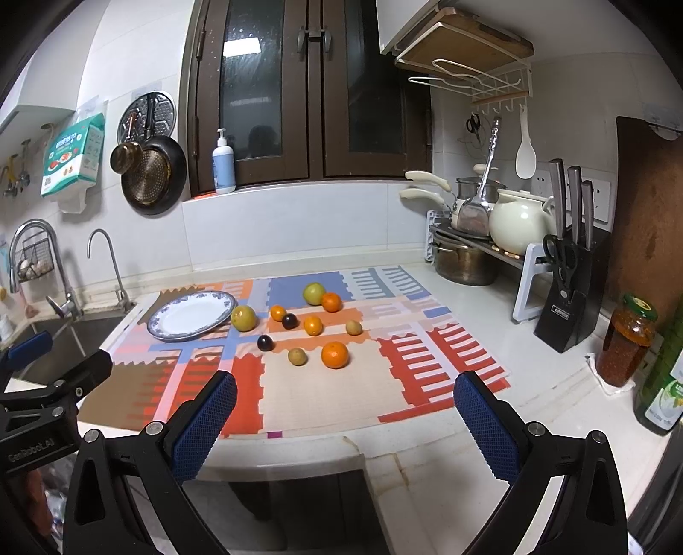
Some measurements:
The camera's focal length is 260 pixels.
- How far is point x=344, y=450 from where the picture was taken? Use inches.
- Approximately 9.8 in.
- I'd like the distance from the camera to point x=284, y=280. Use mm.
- Looks like 680 mm.
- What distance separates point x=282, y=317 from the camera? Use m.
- Approximately 0.488 m.
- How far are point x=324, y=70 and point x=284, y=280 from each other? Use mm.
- Close to 638 mm.
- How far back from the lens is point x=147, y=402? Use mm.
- Around 281 mm.
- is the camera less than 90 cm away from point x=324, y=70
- Yes
